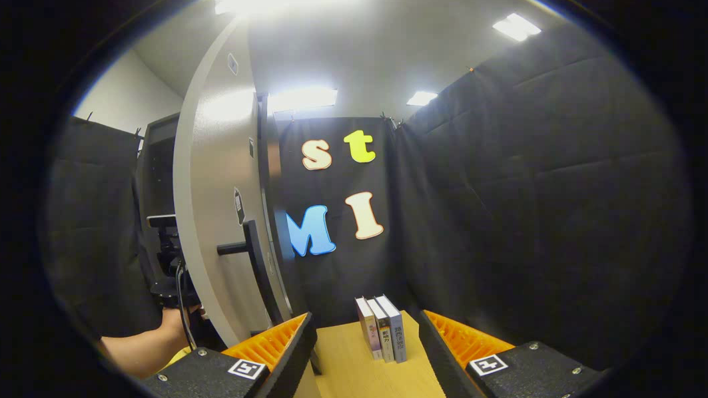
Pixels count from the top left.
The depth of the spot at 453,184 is 91.7 centimeters.
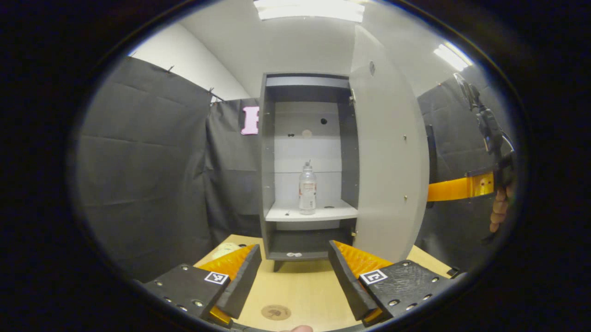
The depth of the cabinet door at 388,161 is 33.6 centimeters.
